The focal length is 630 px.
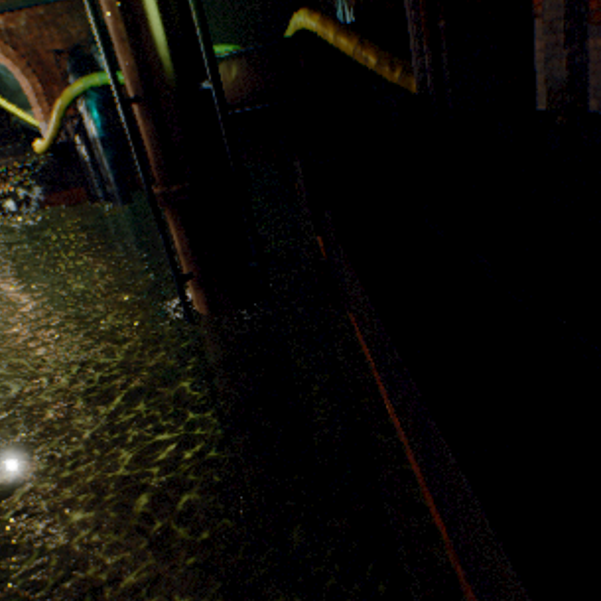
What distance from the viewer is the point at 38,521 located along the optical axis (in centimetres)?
1198

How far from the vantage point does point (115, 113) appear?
2429cm

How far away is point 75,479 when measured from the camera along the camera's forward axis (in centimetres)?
1335

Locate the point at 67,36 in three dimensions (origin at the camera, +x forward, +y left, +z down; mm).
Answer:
(23477, 7923, -8741)

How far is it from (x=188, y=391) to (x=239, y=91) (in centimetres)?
729

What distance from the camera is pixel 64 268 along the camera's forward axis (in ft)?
77.4

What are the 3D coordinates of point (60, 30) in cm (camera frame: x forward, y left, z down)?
(2340, 815, -890)

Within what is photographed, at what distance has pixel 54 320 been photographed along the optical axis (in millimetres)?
23113

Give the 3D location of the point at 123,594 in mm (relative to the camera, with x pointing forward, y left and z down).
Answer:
(9730, 2880, 4804)

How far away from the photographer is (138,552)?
419 inches

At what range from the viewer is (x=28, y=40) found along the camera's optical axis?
23421 millimetres

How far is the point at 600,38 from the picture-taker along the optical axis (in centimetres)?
529

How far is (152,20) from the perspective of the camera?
24.5 feet
